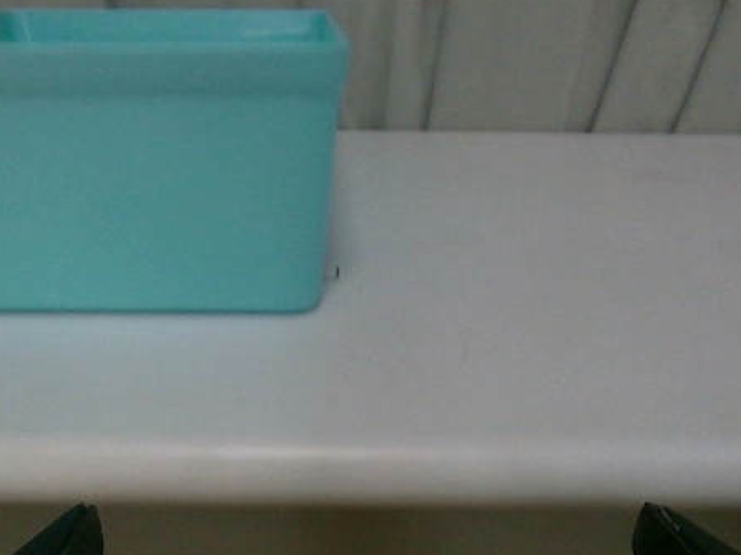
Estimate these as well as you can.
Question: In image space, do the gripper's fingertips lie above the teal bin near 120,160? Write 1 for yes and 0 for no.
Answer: 0

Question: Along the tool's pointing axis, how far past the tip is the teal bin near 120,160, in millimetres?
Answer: 199 mm

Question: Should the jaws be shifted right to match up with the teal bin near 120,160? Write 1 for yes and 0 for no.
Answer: 0

